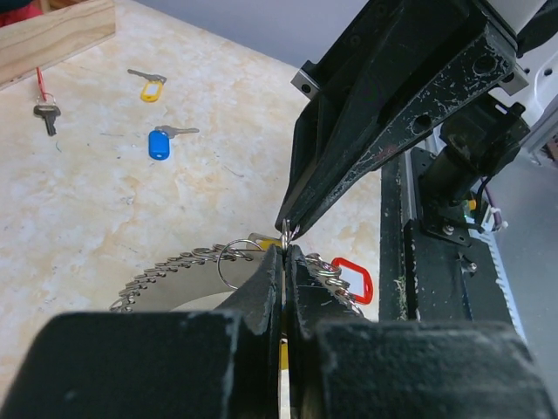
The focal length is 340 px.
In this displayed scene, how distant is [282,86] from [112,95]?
273mm

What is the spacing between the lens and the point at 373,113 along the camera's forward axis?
6.02 inches

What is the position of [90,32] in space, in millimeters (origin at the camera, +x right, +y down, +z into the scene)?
(-270, -248, 471)

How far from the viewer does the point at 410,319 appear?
0.349 meters

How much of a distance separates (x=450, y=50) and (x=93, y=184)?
31.8cm

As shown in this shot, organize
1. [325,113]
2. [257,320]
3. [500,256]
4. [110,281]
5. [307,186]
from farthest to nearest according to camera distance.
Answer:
[500,256]
[110,281]
[325,113]
[307,186]
[257,320]

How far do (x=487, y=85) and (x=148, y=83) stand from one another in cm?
44.2

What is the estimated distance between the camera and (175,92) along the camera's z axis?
0.474 m

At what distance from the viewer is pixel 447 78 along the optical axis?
14.3cm

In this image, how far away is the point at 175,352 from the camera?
32mm

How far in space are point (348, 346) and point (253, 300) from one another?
0.058 metres

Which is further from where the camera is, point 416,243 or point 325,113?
point 416,243

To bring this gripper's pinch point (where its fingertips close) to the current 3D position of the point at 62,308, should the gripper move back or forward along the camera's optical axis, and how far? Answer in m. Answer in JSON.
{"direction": "forward", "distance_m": 0.096}

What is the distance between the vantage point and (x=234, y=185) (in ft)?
1.266

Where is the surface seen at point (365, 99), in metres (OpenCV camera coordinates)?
(0.037, -0.049, 0.151)

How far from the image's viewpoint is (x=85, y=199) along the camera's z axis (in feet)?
1.028

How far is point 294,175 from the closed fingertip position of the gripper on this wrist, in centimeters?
5.3

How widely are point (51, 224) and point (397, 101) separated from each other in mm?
289

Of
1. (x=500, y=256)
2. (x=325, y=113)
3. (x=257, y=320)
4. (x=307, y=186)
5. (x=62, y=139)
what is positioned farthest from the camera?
(x=500, y=256)

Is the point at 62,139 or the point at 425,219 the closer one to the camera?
the point at 62,139

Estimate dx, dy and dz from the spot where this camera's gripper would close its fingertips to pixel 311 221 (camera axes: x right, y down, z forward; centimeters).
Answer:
(1.3, -1.4, 1.4)

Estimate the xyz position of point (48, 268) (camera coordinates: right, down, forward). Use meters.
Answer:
(-0.183, 0.045, 0.262)

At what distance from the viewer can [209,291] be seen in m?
0.165

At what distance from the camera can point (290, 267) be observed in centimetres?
11.7

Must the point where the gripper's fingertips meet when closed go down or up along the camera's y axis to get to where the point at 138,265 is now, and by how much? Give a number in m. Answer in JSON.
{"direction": "down", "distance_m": 0.028}

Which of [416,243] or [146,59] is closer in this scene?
[416,243]

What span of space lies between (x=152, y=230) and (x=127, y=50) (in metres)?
0.347
